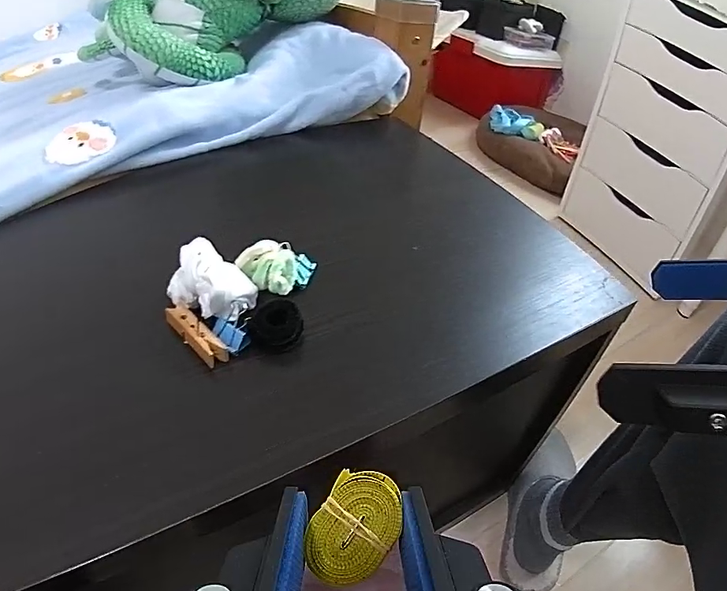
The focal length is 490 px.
What distance is the surface at (x=39, y=169) from the camera at? No need to be exact. Tell me briefly.
Answer:
17 in.
Am I right that the surface at (x=498, y=108) is closer to the camera than the surface at (x=142, y=170), or not? (yes/no)
Answer:
No
More than 1 in between the camera and the surface at (x=414, y=551)? (yes/no)
Answer:
Yes
Which is further into the scene, the surface at (x=251, y=47) or the surface at (x=375, y=96)? Tell me briefly.
Answer:
It would be the surface at (x=251, y=47).
How far is the surface at (x=663, y=327) from me, looking through this camera? No need to be exact. Tell me briefly.
Answer:
38 in from the camera.
Distance of the surface at (x=498, y=108) relative to the surface at (x=142, y=170)? No need to be exact. Tell me briefly.
Answer:
Around 48 in.
Straight-line distance, the surface at (x=414, y=551) to the surface at (x=251, y=47)? No need to be exact. Tell me briefly.
Answer:
Best guess: 29 in.
